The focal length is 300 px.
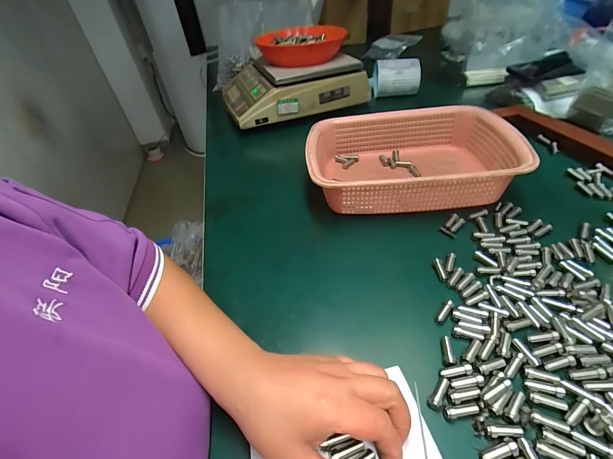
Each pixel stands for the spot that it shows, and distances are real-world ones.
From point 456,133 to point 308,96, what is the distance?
32.5 cm

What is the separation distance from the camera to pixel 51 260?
0.20 metres

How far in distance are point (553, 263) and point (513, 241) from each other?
47 millimetres

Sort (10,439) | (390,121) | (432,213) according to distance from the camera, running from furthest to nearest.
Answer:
(390,121)
(432,213)
(10,439)

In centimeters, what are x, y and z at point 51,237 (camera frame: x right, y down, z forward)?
(-17.2, 0.5, 20.3)

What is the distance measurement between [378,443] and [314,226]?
0.918ft

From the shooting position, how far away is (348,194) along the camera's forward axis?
15.90 inches

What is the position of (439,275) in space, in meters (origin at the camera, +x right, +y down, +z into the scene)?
(0.154, 0.053, 0.347)

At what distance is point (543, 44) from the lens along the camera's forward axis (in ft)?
2.54

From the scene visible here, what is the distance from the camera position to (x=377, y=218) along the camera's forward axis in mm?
439

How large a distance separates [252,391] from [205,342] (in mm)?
63

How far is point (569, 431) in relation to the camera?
0.23 meters

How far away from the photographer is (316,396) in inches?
8.11

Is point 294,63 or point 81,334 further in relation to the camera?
point 294,63

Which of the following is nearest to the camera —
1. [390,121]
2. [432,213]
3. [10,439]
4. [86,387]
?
[10,439]

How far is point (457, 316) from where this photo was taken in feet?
0.99

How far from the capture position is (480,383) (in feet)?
0.84

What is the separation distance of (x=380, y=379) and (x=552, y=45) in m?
1.01

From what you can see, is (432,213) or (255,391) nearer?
(255,391)

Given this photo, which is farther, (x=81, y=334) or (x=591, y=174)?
(x=591, y=174)

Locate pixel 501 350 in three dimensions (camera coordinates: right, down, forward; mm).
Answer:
(178, 110, 274)

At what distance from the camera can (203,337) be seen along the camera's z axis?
0.837 feet

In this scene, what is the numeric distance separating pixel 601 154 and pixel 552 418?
480 millimetres
